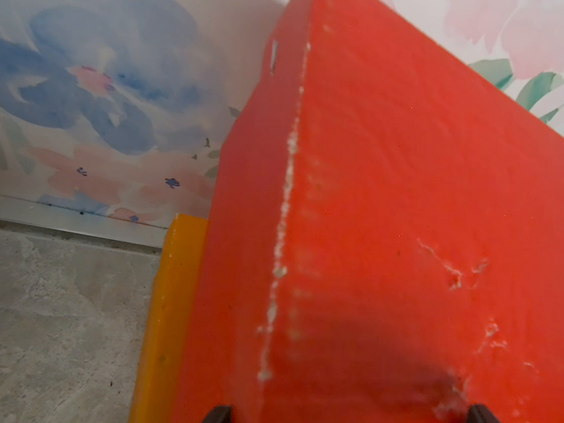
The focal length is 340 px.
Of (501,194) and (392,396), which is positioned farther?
(501,194)

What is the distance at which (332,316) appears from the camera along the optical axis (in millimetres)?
77

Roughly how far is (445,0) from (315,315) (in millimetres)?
207

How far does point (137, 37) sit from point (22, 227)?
0.635 feet

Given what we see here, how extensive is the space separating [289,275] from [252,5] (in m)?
0.184

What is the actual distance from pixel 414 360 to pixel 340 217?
4.0 centimetres

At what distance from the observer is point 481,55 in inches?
8.63

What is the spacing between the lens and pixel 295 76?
96 millimetres

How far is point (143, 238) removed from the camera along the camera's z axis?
36.6cm

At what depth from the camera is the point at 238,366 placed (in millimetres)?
80

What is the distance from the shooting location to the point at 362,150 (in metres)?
0.093

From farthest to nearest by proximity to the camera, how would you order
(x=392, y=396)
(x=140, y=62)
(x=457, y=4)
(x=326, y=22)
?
(x=140, y=62)
(x=457, y=4)
(x=326, y=22)
(x=392, y=396)

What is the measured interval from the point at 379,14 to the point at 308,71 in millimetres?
39

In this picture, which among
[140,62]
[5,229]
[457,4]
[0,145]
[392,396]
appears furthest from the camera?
[5,229]

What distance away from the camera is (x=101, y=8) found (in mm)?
218

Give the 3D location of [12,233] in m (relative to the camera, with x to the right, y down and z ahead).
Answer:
(-0.209, 0.018, 0.323)

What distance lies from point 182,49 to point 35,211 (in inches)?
8.13

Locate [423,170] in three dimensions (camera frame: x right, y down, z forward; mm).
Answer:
(45, -12, 101)

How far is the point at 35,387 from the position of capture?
0.276m

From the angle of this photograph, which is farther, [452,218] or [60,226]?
[60,226]

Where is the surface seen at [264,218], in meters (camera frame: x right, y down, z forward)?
(-0.004, 0.002, 0.088)

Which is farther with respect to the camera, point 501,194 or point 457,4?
point 457,4

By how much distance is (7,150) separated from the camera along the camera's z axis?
0.306 meters
